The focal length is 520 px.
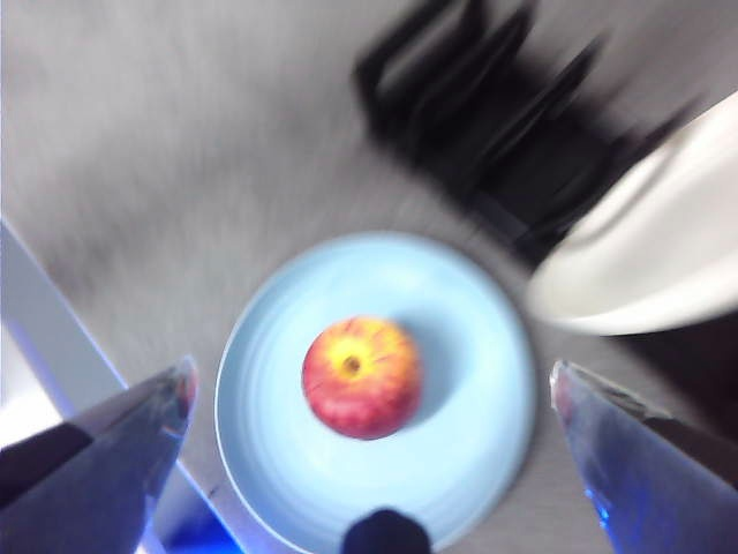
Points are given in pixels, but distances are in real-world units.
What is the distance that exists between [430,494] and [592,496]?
0.224 m

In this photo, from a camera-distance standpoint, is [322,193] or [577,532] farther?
[322,193]

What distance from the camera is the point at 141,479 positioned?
101mm

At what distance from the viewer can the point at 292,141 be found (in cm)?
42.1

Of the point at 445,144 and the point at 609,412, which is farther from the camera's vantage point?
the point at 445,144

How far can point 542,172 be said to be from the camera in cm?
37.0

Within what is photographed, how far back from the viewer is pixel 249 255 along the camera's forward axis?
0.396 m

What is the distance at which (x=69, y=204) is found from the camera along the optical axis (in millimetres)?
433

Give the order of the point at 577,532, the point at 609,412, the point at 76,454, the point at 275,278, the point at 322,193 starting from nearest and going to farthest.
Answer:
the point at 76,454, the point at 609,412, the point at 577,532, the point at 275,278, the point at 322,193

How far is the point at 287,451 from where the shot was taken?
34.0cm

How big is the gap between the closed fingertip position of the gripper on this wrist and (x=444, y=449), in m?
0.215

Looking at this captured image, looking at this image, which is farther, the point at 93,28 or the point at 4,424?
the point at 93,28

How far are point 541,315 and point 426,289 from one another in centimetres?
7.9

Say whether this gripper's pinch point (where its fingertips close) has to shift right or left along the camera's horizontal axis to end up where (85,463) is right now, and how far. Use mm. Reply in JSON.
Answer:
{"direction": "left", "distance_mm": 47}

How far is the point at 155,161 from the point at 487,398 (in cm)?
32.6

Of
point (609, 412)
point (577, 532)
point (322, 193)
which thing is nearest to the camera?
point (609, 412)

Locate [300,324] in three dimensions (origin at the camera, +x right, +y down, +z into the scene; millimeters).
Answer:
(-55, 35, 367)

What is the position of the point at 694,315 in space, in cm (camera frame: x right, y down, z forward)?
(12.0, 1.5, 19.8)

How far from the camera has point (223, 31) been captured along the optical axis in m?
0.466

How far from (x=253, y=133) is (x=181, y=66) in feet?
0.337

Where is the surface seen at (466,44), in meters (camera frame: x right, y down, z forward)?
(0.063, -0.164, 0.372)

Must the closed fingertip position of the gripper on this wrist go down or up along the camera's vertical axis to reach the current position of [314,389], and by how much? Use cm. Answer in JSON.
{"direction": "down", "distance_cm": 3.8}

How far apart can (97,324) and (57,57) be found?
27.3cm

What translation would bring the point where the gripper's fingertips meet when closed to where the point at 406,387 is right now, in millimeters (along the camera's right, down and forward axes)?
(16, 36, 154)

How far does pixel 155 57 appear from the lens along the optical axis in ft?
1.538

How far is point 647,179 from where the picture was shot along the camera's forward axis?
27.4cm

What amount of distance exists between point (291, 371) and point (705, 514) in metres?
0.299
